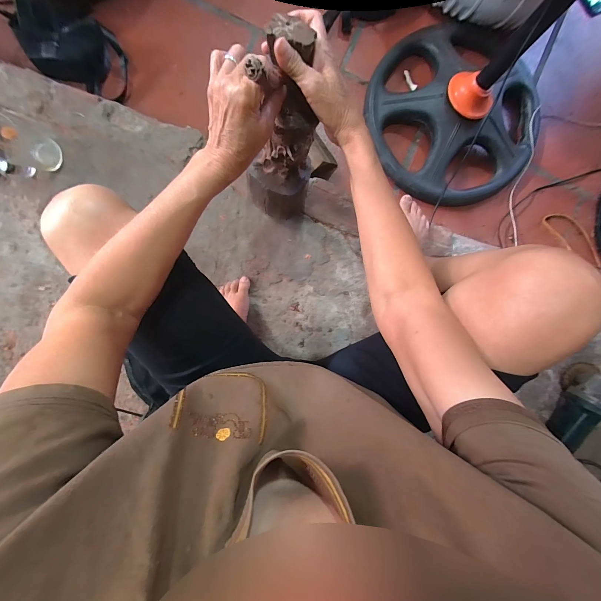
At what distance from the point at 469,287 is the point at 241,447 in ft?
0.909

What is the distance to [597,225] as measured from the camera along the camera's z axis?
732 millimetres

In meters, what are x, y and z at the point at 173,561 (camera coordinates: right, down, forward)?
(-0.064, 0.133, 0.138)

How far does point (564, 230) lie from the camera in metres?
0.731

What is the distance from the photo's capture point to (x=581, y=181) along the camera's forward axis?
0.723 m

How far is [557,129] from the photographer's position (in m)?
0.724

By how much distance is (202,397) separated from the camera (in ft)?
0.772

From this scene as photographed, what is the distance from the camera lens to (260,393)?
259 mm

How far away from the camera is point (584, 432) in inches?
23.66

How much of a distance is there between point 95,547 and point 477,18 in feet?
3.533

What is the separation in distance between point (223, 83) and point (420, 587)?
418 mm

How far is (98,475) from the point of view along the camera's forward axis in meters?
0.145

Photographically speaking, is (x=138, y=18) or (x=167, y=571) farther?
(x=138, y=18)

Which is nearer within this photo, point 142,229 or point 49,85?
point 142,229

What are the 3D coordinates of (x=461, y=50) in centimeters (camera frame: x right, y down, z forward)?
(41.6, -64.4, 70.1)

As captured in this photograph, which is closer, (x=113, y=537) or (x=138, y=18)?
(x=113, y=537)

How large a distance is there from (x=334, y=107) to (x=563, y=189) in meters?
0.784

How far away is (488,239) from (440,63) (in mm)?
455

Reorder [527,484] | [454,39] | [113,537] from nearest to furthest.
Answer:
1. [113,537]
2. [527,484]
3. [454,39]

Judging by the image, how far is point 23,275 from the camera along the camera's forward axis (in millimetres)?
643

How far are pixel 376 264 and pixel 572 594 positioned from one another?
10.57 inches

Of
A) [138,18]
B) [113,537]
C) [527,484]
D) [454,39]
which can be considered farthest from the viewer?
[454,39]

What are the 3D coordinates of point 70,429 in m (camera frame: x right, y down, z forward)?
(-0.144, 0.081, 0.170)
